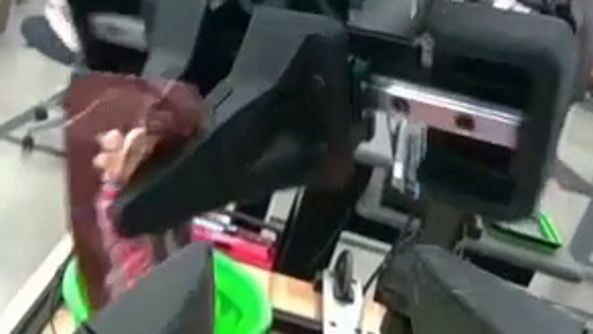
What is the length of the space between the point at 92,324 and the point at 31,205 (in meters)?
2.598

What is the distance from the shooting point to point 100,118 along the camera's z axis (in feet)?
0.553

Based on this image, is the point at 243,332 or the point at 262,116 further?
the point at 243,332

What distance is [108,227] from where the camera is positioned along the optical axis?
0.554 ft

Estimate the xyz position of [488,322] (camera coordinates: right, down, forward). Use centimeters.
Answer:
(2.3, 1.8, 8.0)

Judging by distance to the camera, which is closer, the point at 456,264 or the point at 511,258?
the point at 456,264

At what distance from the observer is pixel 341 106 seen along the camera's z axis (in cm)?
20.1

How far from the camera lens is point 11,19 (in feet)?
13.626

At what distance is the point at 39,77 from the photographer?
3.727 m

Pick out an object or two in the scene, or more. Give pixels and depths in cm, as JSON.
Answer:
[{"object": "bar", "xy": [124, 173], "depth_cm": 16.9}]

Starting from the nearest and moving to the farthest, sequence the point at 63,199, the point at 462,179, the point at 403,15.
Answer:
1. the point at 462,179
2. the point at 403,15
3. the point at 63,199

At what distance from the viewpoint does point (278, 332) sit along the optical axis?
72.5cm

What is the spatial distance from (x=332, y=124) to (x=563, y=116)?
0.216ft

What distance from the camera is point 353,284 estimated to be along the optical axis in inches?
33.55

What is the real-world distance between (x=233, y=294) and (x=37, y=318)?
205 millimetres

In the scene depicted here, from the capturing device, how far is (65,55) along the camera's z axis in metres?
2.784

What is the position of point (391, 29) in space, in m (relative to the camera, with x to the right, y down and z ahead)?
(0.032, -0.048, 0.229)
